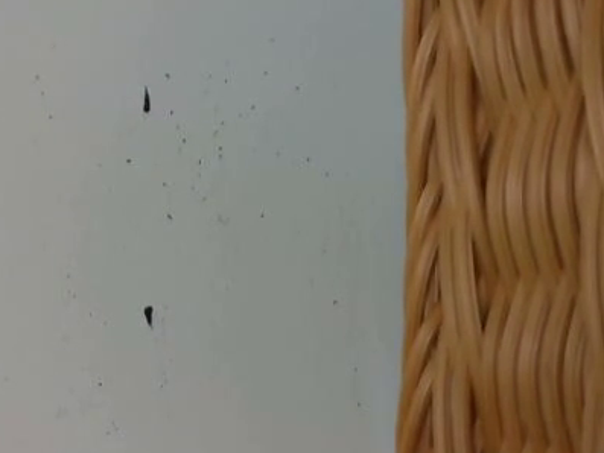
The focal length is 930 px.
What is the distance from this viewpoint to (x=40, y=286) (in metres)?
0.23

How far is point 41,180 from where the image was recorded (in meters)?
0.23

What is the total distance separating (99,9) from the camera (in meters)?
0.24

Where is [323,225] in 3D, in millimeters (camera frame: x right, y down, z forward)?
(6, 0, 266)

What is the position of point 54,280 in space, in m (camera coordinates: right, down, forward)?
(-0.061, 0.013, 0.228)

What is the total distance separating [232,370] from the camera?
0.25m

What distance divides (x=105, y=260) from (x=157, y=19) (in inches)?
2.60

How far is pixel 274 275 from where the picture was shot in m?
0.26

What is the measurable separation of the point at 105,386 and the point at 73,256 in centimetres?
3.4

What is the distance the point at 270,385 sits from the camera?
0.25 meters

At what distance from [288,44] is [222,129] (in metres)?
0.03

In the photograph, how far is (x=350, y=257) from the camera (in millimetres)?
268

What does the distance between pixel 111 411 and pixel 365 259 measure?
85 millimetres

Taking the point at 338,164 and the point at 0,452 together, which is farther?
the point at 338,164

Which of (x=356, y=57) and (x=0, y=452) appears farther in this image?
(x=356, y=57)

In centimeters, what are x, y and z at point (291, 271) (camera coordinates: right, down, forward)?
(-0.3, 1.3, 26.0)

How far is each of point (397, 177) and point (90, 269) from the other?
9.6 centimetres

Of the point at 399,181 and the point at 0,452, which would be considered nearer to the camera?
the point at 0,452

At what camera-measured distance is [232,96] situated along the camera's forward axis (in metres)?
0.26

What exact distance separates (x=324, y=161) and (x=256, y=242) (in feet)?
0.10

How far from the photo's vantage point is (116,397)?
23.3cm
